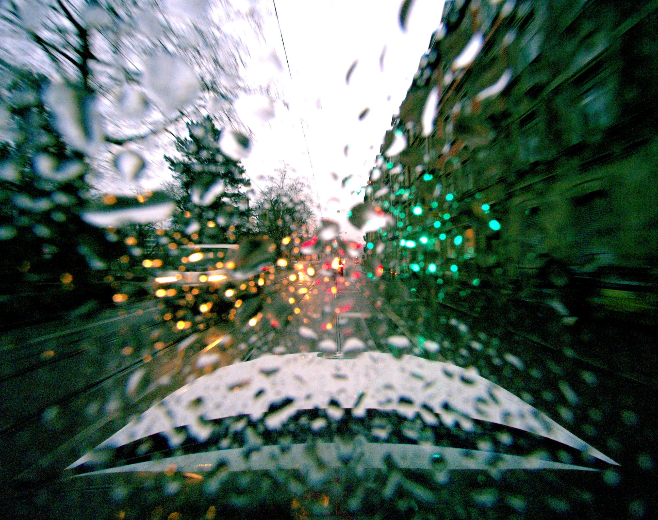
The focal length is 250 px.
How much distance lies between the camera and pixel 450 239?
39.2 ft

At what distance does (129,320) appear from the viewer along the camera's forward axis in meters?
6.47

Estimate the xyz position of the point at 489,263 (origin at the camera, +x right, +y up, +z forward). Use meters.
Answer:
(6.92, -0.21, 10.93)

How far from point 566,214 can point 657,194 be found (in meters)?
2.01

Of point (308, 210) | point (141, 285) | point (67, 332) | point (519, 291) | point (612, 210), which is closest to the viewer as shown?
point (67, 332)

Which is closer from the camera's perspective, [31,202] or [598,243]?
[598,243]

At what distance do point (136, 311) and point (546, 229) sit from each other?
42.8 ft

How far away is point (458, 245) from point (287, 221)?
2852cm

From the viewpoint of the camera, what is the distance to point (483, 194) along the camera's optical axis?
36.2 ft

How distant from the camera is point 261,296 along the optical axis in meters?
10.8

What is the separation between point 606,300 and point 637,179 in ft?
9.10

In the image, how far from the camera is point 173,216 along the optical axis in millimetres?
31157

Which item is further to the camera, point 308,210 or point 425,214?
point 308,210

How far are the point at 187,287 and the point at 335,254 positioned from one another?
1716 cm

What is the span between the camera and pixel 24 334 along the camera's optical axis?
6435 mm

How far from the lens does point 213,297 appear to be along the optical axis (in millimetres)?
7581

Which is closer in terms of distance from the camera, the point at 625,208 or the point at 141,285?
the point at 625,208

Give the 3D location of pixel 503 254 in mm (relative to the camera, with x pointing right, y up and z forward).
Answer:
(6734, 145, 9770)

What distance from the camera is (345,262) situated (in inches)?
942

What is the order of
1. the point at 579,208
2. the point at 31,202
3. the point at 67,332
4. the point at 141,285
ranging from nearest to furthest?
the point at 67,332
the point at 579,208
the point at 141,285
the point at 31,202

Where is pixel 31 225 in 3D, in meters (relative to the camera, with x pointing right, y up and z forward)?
(-25.56, 2.75, 20.84)

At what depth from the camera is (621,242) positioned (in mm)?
5753

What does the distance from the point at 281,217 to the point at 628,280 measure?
33787 millimetres
